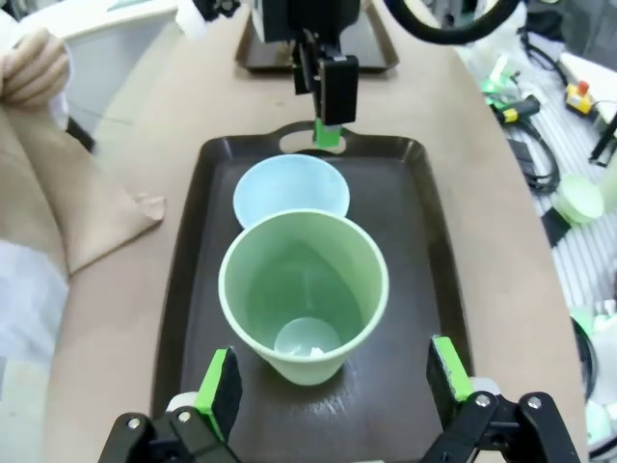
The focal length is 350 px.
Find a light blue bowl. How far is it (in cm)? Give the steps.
Pixel: (285, 182)
Edge pixels: (235, 195), (345, 181)
Size in the image = √((345 - 235)² + (195 - 181)²) = 111 px
True size ≈ 11.2 cm
Depth = focal length × true size / size in the image = 350 × 11.2 / 111 = 35.3 cm
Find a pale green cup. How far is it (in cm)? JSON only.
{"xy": [305, 284], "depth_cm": 27.3}
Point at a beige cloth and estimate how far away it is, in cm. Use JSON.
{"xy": [52, 180], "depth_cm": 32.2}
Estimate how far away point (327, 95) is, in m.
0.254
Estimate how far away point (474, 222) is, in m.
0.399
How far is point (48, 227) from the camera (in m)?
0.316
